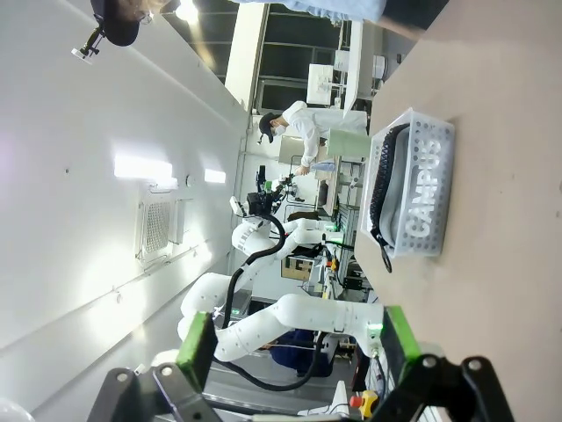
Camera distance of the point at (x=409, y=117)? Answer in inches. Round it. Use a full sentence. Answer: The camera is separated from the point at (x=409, y=117) by 17 in.
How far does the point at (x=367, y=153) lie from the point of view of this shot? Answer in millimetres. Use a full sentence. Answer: The z-distance from the camera to the point at (x=367, y=153) is 959 mm.
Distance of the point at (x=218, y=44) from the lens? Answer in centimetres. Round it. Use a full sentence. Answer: The camera sees the point at (x=218, y=44) at a depth of 550 cm.
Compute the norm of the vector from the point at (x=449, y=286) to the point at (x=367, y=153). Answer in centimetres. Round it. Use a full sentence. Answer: The vector from the point at (x=449, y=286) to the point at (x=367, y=153) has a length of 65 cm.
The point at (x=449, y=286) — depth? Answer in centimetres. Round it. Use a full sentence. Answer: The point at (x=449, y=286) lies at roughly 38 cm from the camera.
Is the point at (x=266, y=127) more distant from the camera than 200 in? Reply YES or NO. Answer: NO.
